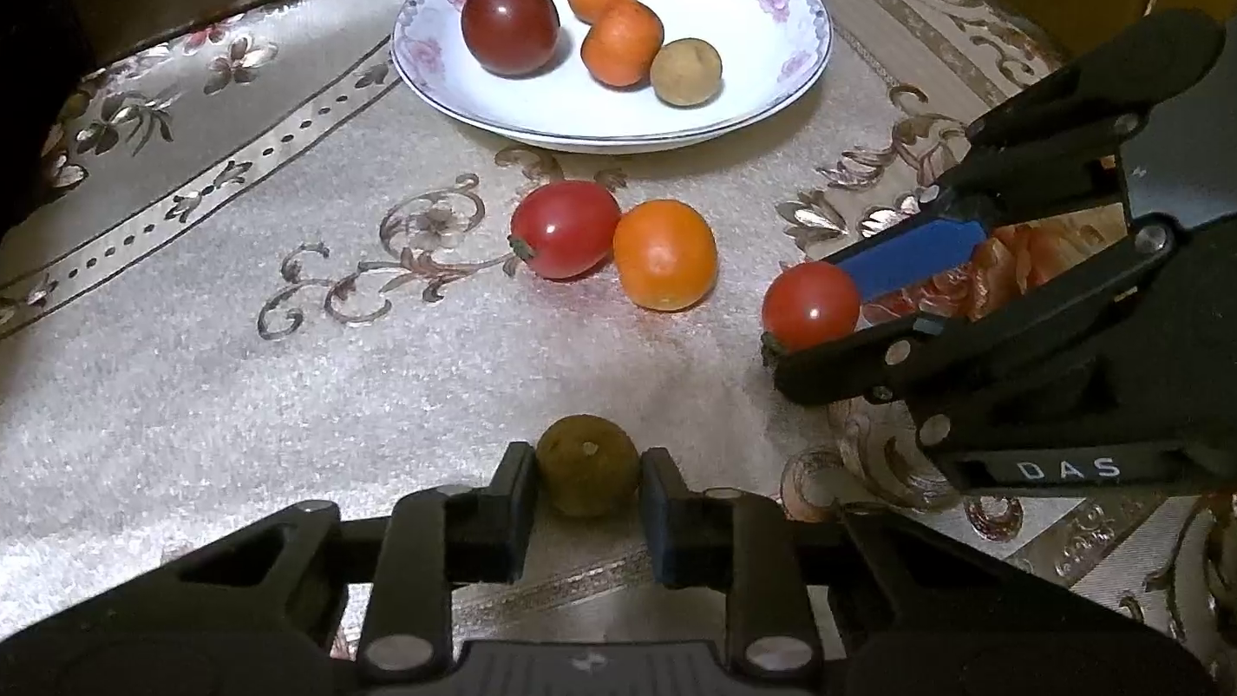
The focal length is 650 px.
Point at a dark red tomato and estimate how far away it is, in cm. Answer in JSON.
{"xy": [509, 23], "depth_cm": 23.6}
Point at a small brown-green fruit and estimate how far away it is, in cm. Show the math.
Pixel: (587, 464)
Edge pixels: (582, 414), (596, 519)
Span in pixels = √((596 - 582)² + (519 - 414)²) = 106 px
Physical span ≈ 2.6 cm
Depth = focal length × physical span / span in pixels = 650 × 2.6 / 106 = 15.9 cm
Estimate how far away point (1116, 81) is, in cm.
11.4
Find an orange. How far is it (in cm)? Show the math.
Pixel: (663, 253)
Edge pixels: (652, 200), (680, 312)
Span in pixels = √((680 - 652)² + (312 - 200)²) = 115 px
Physical span ≈ 3.4 cm
Depth = focal length × physical span / span in pixels = 650 × 3.4 / 115 = 19.2 cm
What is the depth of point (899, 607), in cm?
6.3
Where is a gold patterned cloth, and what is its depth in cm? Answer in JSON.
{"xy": [193, 317], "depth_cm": 19.9}
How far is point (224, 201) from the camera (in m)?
0.232
